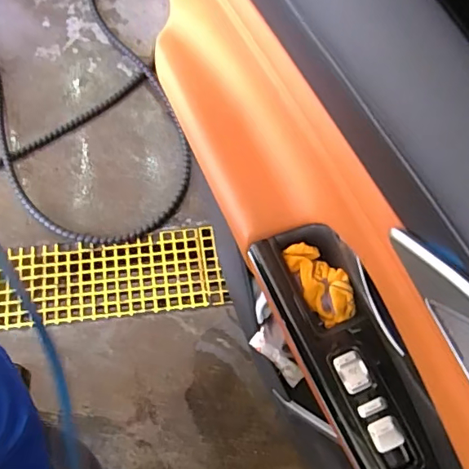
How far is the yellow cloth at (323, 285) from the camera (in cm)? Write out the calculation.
Edge pixels: (302, 242), (343, 322)
Real size ≈ 10.0 cm
Size in the image = √((343 − 302)² + (322 − 242)²) = 90 px
Focal length ≈ 490 px
Depth = focal length × real size ÷ size in the image = 490 × 10.0 ÷ 90 = 54.4 cm
